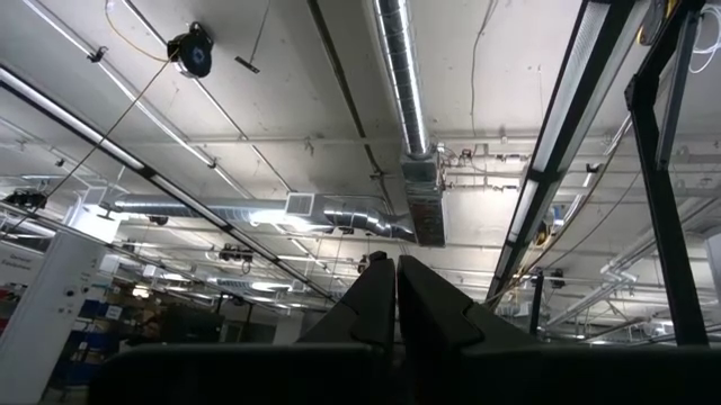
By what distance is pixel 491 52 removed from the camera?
1.966 metres

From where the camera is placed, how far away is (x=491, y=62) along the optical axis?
2.023m

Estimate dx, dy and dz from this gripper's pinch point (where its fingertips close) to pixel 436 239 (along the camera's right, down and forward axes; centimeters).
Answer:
(68.4, 30.0, 338.7)

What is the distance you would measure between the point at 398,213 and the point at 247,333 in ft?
9.132

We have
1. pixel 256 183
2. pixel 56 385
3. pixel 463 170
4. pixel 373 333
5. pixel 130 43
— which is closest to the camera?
pixel 373 333

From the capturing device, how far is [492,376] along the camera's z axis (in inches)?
1.82

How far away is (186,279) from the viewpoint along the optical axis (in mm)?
5188

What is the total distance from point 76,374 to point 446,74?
583.1 centimetres

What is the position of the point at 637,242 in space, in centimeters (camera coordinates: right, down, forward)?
(259.6, 34.9, 343.1)

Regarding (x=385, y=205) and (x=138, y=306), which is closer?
(x=385, y=205)

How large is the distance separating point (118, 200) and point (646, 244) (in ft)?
17.505

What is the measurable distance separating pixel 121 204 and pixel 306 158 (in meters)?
2.350

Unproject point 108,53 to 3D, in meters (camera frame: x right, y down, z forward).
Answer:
(-1.690, -1.010, 2.387)

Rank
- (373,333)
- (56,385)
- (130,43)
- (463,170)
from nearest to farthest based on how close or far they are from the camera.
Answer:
(373,333)
(130,43)
(463,170)
(56,385)

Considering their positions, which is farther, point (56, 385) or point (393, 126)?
point (56, 385)

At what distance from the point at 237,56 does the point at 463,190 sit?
2031mm

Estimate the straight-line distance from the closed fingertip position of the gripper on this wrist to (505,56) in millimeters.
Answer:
2188

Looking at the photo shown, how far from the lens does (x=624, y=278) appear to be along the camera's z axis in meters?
3.759

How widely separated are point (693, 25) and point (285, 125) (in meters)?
2.442

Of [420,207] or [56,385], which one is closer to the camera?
[420,207]

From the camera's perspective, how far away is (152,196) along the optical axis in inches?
154.47

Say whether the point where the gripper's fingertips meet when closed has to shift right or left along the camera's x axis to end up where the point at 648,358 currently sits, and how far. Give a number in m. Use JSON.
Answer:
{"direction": "right", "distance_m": 0.017}

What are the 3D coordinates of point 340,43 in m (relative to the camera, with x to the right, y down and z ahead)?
(-0.134, -0.941, 2.101)

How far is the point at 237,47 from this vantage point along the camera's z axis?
2226 millimetres

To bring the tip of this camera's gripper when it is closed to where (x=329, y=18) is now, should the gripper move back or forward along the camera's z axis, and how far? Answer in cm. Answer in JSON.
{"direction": "forward", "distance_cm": 186.5}

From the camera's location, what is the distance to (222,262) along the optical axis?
5.147 metres

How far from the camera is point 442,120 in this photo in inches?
97.79
